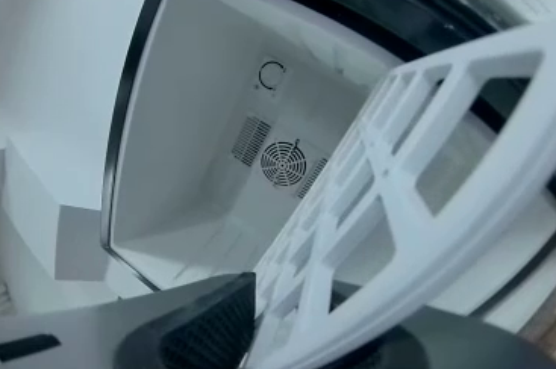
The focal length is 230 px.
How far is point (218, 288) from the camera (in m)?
0.09
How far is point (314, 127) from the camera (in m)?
0.36
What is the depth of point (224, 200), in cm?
45.8
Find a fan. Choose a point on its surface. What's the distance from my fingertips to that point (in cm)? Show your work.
Where the fingertips would meet: pixel (257, 274), depth ≈ 10.7 cm
Fan: pixel (282, 161), depth ≈ 39.2 cm
Ahead = object depth - fingertip depth = 39.2 - 10.7 = 28.5 cm
Right of the fingertips ≈ 2.6 cm
Down from the fingertips ≈ -6.3 cm
Straight-line distance = sqrt(ahead^2 + right^2 + down^2) = sqrt(28.5^2 + 2.6^2 + (-6.3)^2) = 29.3 cm
